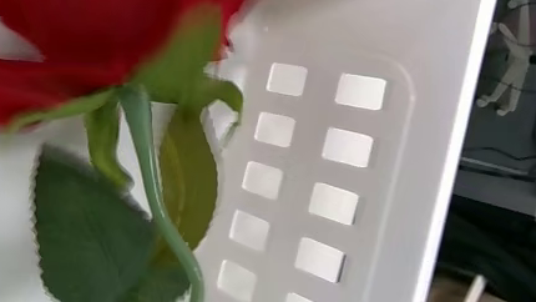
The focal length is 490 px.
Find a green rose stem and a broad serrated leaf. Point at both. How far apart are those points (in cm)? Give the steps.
Green rose stem: at (135, 111), depth ~ 13.6 cm
Broad serrated leaf: at (87, 245), depth ~ 13.7 cm
Offset across the image ~ 4.0 cm
Depth offset = 13.7 - 13.6 = 0.1 cm
Total distance = sqrt(offset across the image**2 + depth offset**2) = sqrt(4.0**2 + 0.1**2) = 4.0 cm
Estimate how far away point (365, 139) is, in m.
0.21
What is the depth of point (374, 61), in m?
0.21
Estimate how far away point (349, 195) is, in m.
0.21
